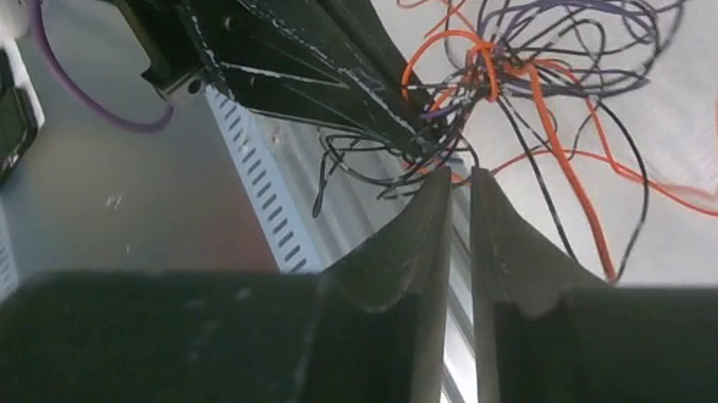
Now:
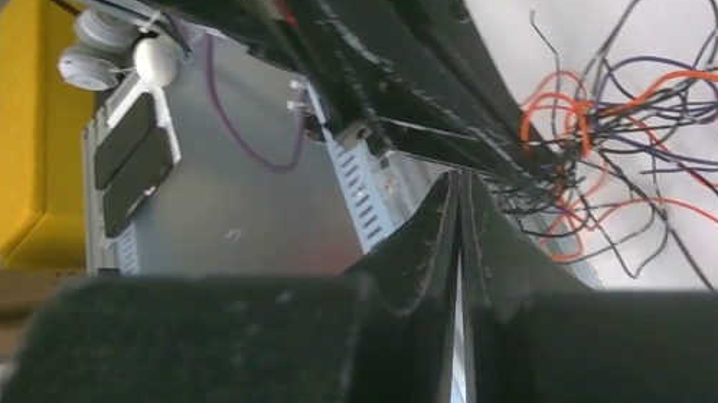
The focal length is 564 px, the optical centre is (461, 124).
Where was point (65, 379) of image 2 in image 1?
on the gripper
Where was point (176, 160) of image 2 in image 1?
[40, 124]
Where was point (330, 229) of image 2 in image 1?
[216, 189]
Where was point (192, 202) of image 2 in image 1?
[63, 169]
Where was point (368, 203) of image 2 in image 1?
[255, 157]
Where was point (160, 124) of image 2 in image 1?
[17, 84]
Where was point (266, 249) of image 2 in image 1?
[149, 216]
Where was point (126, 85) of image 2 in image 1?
out of view
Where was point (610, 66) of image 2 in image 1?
out of view
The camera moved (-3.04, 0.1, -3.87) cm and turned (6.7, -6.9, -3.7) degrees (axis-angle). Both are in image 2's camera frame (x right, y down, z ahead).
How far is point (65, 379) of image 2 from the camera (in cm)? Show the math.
Match in image 1: it moves with the camera, so can't triangulate
Estimated depth ≈ 3.0 cm
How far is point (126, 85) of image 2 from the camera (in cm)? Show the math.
Match in image 1: out of view, so can't triangulate
Estimated depth ≈ 83.9 cm
